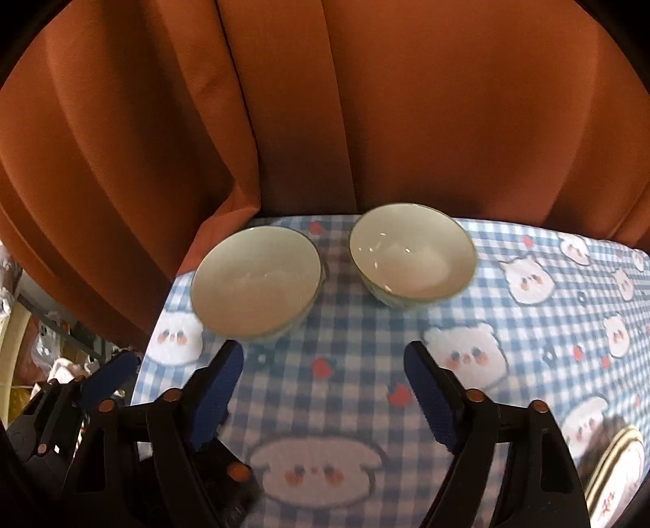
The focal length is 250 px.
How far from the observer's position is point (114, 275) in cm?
39.9

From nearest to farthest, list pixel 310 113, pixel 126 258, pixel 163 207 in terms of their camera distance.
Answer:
1. pixel 310 113
2. pixel 163 207
3. pixel 126 258

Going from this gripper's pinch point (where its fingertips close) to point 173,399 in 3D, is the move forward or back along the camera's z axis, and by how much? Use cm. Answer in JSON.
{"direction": "back", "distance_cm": 6.1}

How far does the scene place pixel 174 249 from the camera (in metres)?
0.370

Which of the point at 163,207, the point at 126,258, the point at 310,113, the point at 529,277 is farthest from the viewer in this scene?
the point at 126,258

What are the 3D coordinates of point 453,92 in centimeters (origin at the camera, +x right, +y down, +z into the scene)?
(13.6, -19.4, 18.0)

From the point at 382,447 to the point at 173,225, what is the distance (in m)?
0.415

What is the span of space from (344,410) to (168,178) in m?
0.386

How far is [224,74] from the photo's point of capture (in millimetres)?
156

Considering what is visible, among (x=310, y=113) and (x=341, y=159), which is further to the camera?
(x=341, y=159)

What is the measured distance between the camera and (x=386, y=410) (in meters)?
0.200

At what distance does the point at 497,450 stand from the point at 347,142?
36.6 centimetres

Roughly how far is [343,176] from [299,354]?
8.52 inches

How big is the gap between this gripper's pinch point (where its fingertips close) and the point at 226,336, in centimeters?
9.5

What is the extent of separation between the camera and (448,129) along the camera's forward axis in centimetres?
22.0

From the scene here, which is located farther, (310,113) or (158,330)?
(158,330)

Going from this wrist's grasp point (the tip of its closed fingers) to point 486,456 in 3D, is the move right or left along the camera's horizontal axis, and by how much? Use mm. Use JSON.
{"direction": "right", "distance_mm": 42}

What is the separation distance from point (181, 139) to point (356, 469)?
0.466 meters

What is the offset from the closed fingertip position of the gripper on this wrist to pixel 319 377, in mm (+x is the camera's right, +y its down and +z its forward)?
(-4, 58, 97)

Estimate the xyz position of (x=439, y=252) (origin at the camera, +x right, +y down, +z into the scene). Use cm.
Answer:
(12.6, -2.9, 24.8)

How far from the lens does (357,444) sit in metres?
0.184

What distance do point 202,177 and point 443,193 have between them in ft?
1.241

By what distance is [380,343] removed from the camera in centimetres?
24.0

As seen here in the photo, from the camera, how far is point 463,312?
9.73 inches

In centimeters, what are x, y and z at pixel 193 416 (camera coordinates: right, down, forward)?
(-4.3, 4.5, 6.5)

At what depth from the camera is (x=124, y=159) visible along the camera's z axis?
226 mm

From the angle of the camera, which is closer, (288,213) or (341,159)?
(341,159)
